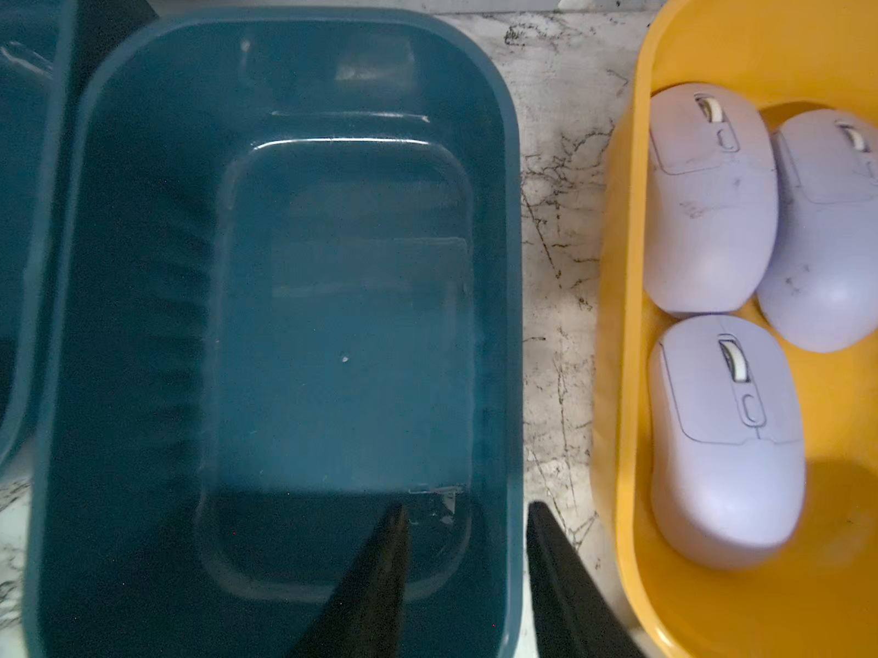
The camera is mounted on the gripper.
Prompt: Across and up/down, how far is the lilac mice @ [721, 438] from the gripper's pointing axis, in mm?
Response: right by 103, then down by 21

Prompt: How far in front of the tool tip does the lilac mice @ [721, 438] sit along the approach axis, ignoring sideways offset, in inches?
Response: 2.2

